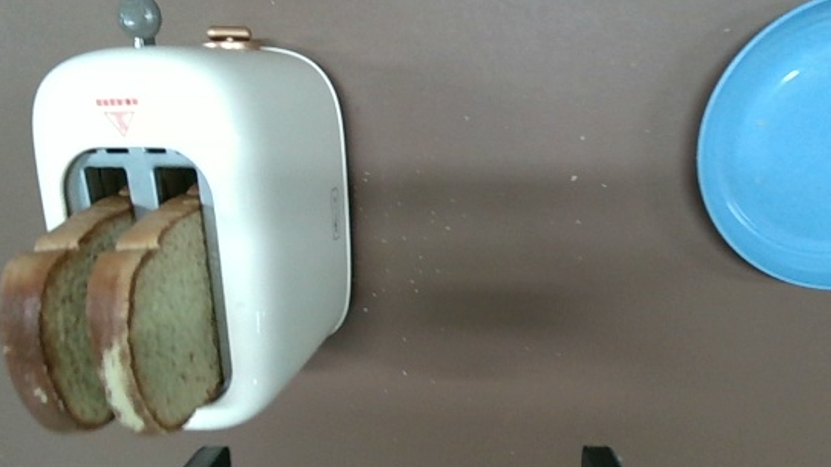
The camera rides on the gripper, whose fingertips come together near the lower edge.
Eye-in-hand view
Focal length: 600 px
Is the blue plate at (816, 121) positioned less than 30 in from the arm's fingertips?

yep

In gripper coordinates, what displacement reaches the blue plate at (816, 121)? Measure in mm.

right 260 mm, up 118 mm, forward 244 mm

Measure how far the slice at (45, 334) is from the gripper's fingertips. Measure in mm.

196 mm

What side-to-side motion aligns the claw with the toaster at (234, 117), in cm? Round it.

left 10 cm

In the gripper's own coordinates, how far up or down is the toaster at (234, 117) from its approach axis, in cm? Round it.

up 11 cm

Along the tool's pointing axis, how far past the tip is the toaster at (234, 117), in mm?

147 mm

